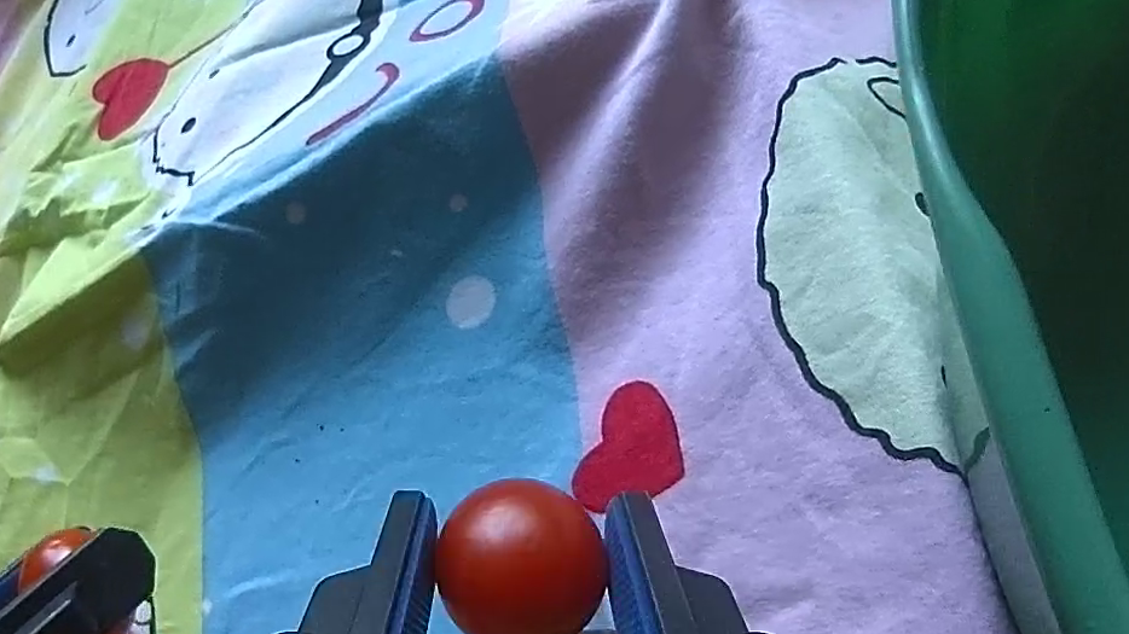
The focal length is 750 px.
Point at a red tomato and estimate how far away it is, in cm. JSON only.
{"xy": [521, 554], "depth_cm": 10.8}
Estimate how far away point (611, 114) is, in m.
0.149
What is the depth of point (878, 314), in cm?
10.4
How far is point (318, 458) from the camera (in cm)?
18.1
